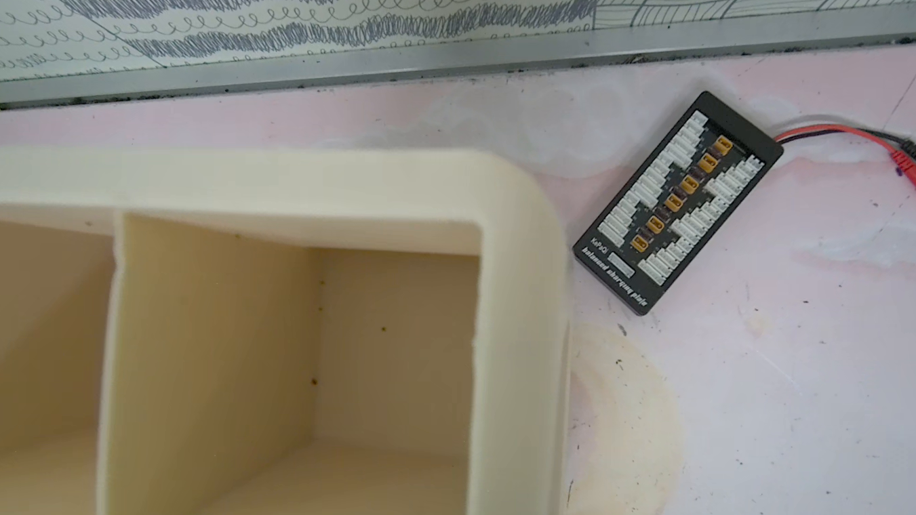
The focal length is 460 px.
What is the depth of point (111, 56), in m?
0.427
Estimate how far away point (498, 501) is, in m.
0.062
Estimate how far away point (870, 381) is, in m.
0.302
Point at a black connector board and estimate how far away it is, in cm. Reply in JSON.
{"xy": [714, 155], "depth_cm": 31.6}
